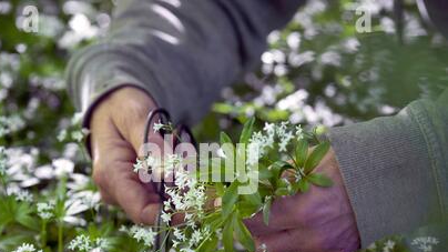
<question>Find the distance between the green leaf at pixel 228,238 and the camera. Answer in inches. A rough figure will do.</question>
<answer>36 in, roughly.</answer>
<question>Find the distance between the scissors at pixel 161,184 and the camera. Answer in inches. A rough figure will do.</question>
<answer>41 in, roughly.</answer>
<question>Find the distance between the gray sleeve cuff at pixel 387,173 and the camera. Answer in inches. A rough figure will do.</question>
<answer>36 in, roughly.</answer>
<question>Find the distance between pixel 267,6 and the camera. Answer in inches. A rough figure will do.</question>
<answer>57 in, roughly.</answer>
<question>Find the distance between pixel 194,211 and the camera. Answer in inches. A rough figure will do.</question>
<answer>37 in, roughly.</answer>
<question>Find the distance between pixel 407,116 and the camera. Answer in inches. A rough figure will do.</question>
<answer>37 in, roughly.</answer>
